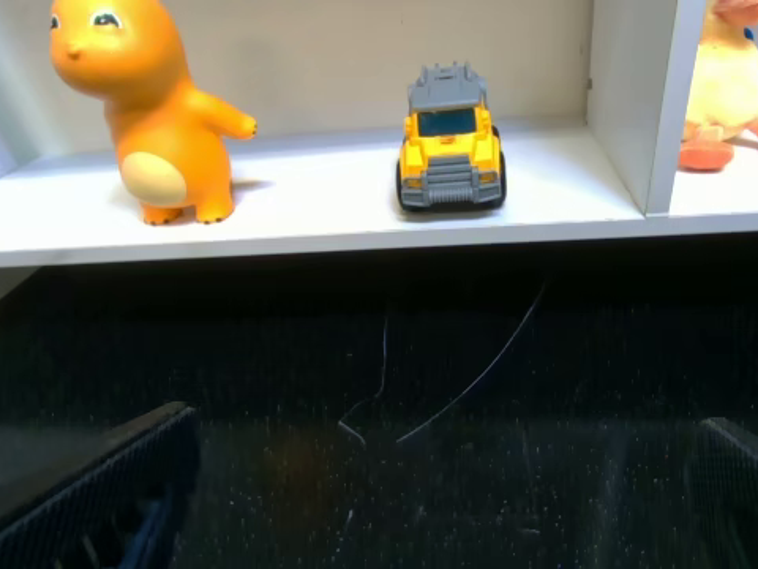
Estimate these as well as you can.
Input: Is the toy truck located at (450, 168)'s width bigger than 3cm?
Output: Yes
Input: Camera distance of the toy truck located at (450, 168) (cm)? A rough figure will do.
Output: 28cm
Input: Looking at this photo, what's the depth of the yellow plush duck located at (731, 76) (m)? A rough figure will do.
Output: 0.32m
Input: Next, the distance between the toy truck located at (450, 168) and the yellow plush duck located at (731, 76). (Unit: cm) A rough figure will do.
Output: 19cm
